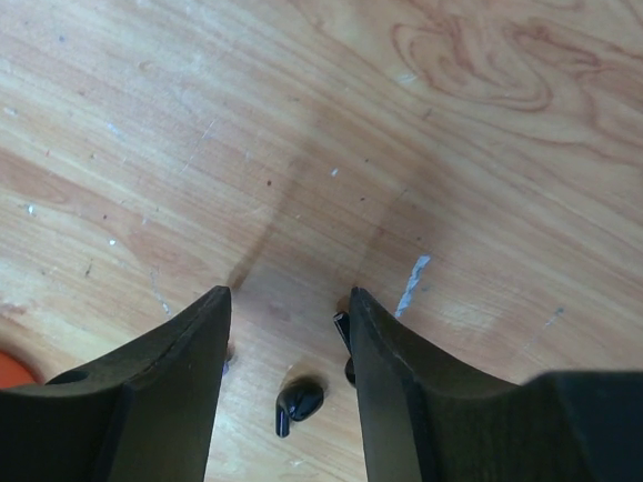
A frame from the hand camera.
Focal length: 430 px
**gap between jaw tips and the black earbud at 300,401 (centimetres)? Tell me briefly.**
Right now, the black earbud at 300,401 is 4.5 centimetres from the gripper tips.

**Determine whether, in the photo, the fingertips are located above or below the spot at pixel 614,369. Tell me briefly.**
In the photo, the fingertips are above the spot at pixel 614,369.

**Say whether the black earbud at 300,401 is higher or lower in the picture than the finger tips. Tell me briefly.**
The black earbud at 300,401 is lower in the picture.

